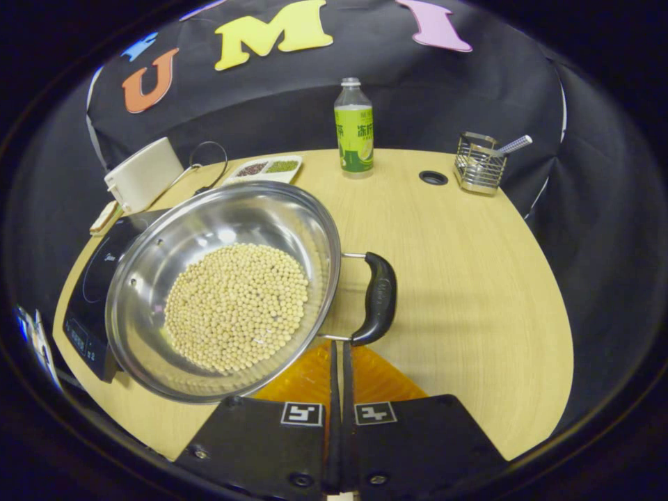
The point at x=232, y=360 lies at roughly 7 in from the camera.
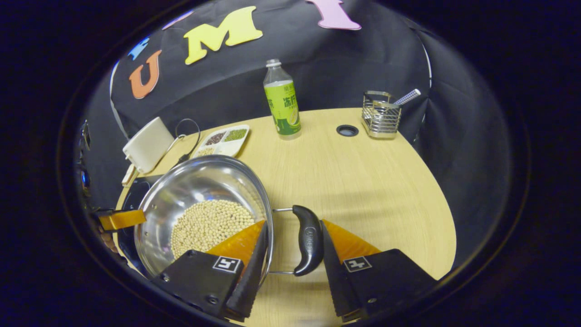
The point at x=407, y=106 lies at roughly 19 in from the camera.
